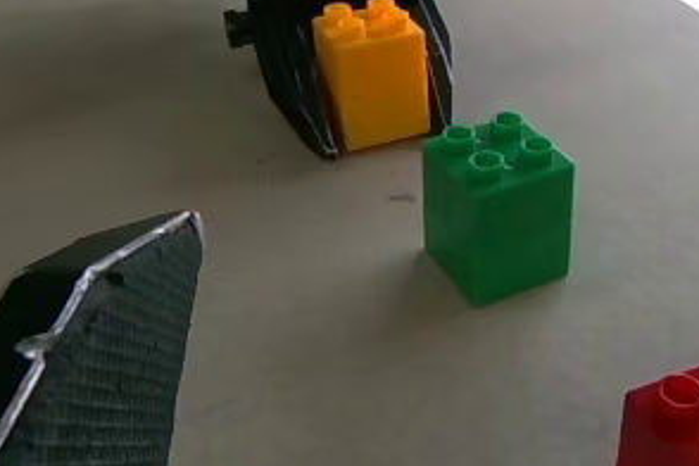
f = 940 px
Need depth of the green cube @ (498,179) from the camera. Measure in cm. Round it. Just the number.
25

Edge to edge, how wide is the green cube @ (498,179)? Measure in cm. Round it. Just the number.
4

